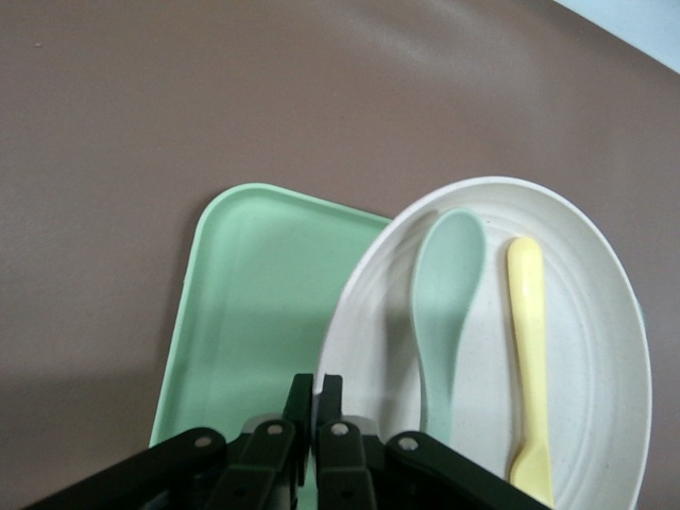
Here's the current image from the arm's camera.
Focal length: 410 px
1. Which is closer: the fork at column 528, row 362, the tray at column 245, row 308? Reply in plain English.
That's the fork.
2. What distance is the plate at column 595, row 352 from the camera at (inches)? Reply in plain English.
It's about 8.0 inches away.
3. How much distance lies between the plate at column 595, row 352 and the fork at column 528, row 362, point to point (inches)? Reply in plain English.
Just about 1.7 inches.
4. Find the distance between pixel column 184, row 64 and the tray at column 245, row 308. Answer in inches. Reply in plain English.
Straight line: 5.5 inches.
5. camera to pixel column 184, row 64 distance pls
Answer in inches. Reply in plain English.
Somewhere near 8.9 inches.
6. Which of these is closer to the viewer: pixel column 244, row 129 or pixel column 92, row 256? Reply in plain English.
Pixel column 92, row 256.
